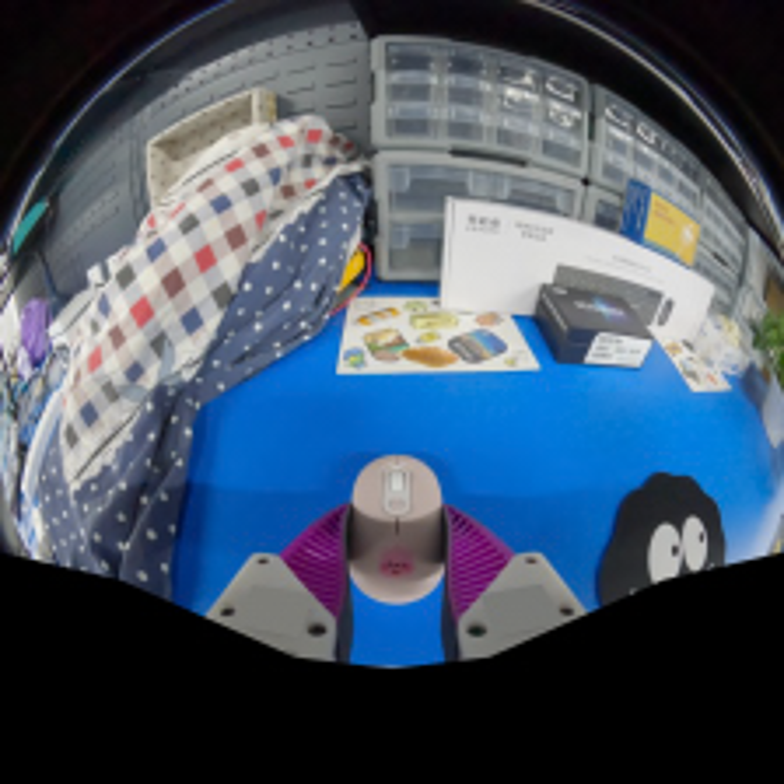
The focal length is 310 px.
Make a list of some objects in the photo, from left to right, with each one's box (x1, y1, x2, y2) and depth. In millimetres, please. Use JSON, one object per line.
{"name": "food sticker sheet", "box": [336, 298, 539, 374], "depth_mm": 346}
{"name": "clear plastic drawer cabinet", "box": [374, 150, 584, 280], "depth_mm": 323}
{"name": "small black box", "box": [536, 284, 651, 368], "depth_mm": 277}
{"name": "clear plastic drawer cabinet", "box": [581, 186, 623, 231], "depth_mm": 295}

